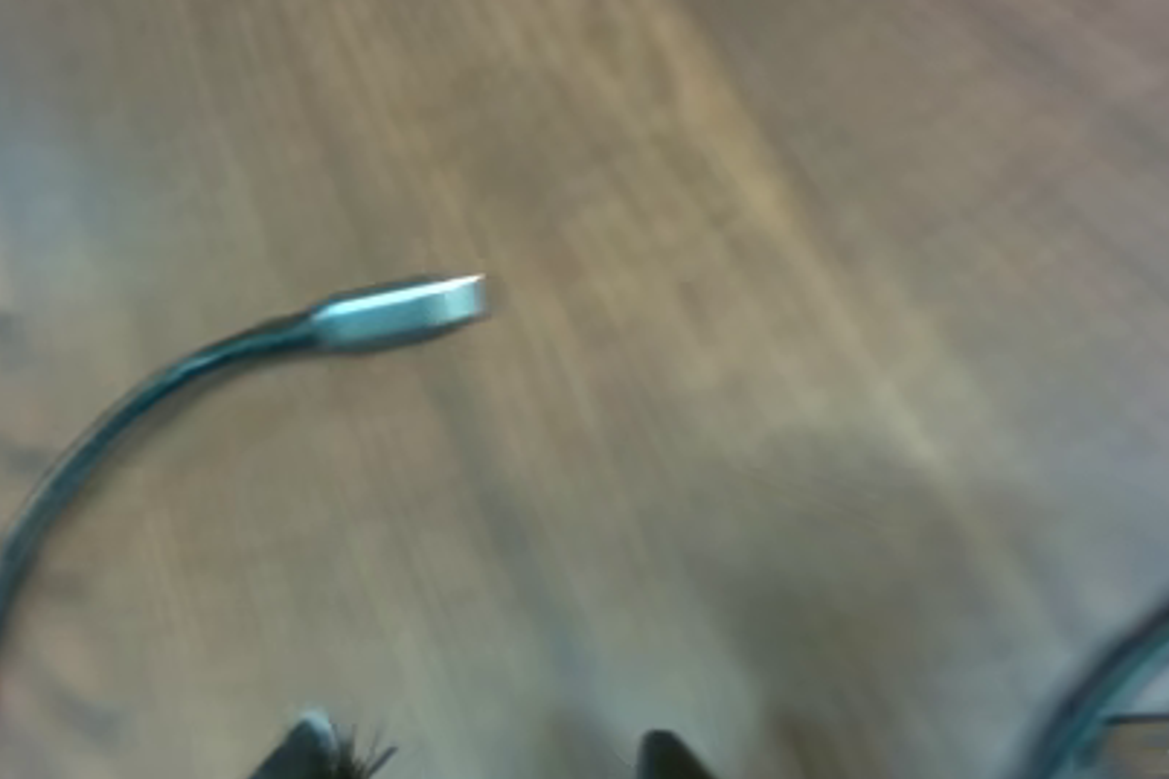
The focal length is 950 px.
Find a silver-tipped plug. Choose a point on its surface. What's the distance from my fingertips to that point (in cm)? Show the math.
Where the fingertips would meet: pixel (505, 775), depth: about 9.5 cm
Silver-tipped plug: pixel (394, 315), depth: about 18.2 cm
Forward = object depth - fingertip depth = 18.2 - 9.5 = 8.7 cm
Right of the fingertips: about -2.2 cm
Down from the fingertips: about -5.7 cm
Straight-line distance = sqrt(forward^2 + right^2 + down^2) = sqrt(8.7^2 + (-2.2)^2 + (-5.7)^2) = 10.6 cm
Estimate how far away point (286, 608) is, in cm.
17.5
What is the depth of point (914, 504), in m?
0.14
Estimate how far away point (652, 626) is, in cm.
15.2
